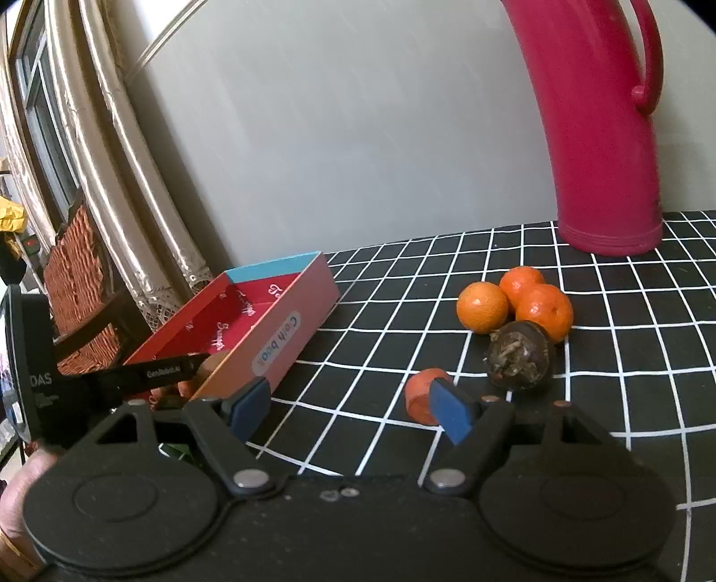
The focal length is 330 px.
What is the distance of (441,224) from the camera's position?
17.97 inches

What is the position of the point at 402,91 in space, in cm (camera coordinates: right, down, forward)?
(7.1, -28.1, 36.9)

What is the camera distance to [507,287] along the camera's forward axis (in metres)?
0.236

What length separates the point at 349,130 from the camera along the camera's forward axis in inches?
17.14

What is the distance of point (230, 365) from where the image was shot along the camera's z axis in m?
0.235

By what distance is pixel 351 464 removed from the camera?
0.190 meters

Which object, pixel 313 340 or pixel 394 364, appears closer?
pixel 394 364

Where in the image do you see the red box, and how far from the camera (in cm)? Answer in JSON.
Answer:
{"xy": [287, 331], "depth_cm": 29.6}

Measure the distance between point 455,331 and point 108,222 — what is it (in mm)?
726

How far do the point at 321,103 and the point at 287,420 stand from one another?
42.6cm

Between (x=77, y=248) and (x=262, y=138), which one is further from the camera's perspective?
(x=77, y=248)

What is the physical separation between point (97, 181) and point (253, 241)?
1.277 ft

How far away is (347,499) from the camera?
2.05 inches

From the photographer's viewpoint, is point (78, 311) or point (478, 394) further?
point (78, 311)

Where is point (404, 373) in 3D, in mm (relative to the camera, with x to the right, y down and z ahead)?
(42, 51, 243)

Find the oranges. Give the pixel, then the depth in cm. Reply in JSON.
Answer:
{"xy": [482, 307], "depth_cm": 22.7}

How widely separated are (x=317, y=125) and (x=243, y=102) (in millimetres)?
155

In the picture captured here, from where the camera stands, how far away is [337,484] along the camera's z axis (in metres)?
0.056

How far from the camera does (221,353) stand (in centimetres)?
26.9
